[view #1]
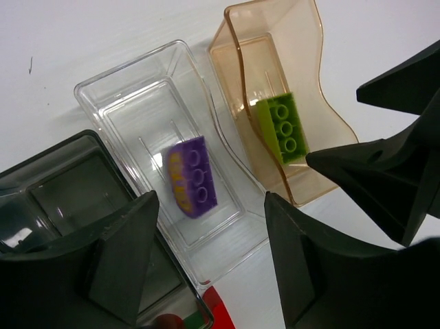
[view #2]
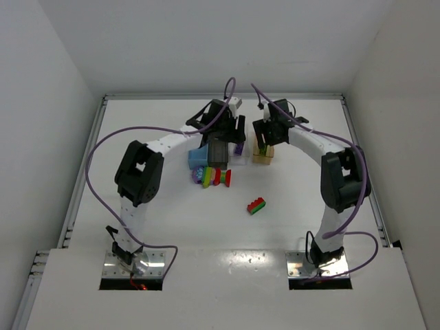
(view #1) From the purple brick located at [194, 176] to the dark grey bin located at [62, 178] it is 10.7 cm.
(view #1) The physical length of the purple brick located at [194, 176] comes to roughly 6.2 cm.
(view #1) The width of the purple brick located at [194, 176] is 3.6 cm.
